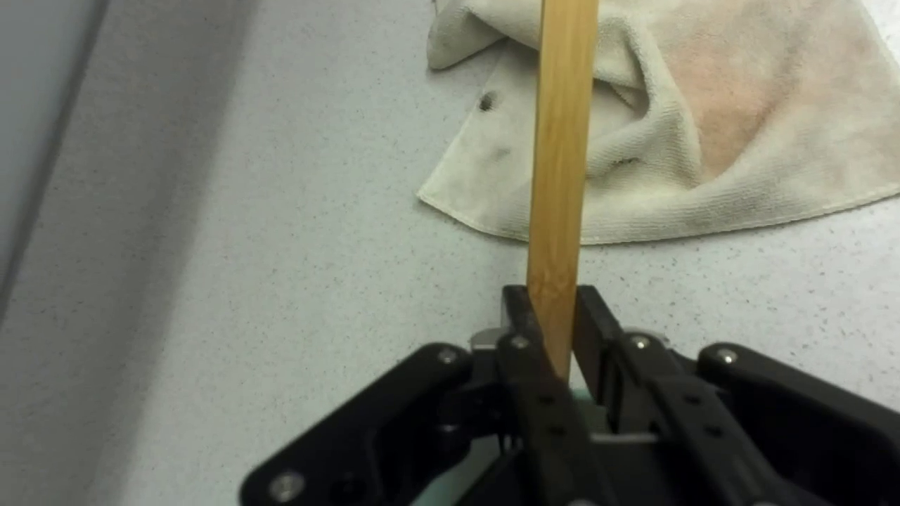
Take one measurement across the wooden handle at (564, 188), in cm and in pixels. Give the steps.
Physical span ≈ 1.5 cm
Edges: (532, 187), (583, 190)
Span in the image = √((583 - 532)² + (190 - 187)²) = 51 px
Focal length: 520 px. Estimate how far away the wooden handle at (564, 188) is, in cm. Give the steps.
Distance = focal length × physical span / span in the image = 520 × 1.5 / 51 = 15.3 cm
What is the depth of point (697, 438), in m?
0.087
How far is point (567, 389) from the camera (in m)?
0.101
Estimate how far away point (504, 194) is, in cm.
32.5
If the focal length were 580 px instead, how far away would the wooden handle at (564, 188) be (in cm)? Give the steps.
Distance = focal length × physical span / span in the image = 580 × 1.5 / 51 = 17.1 cm
